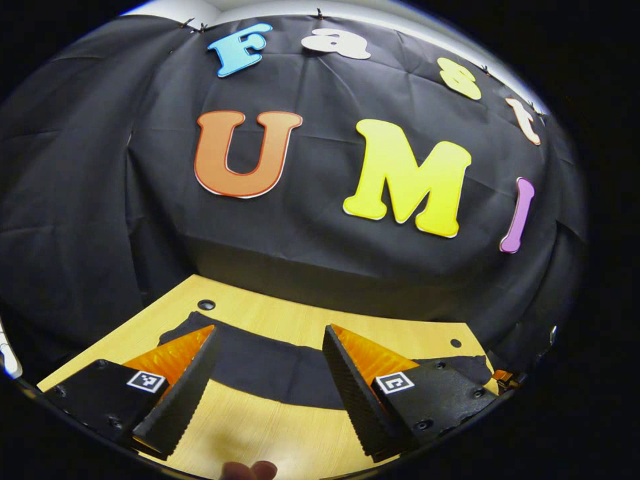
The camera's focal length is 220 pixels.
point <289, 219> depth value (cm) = 56
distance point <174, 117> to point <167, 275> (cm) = 67
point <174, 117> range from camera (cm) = 46
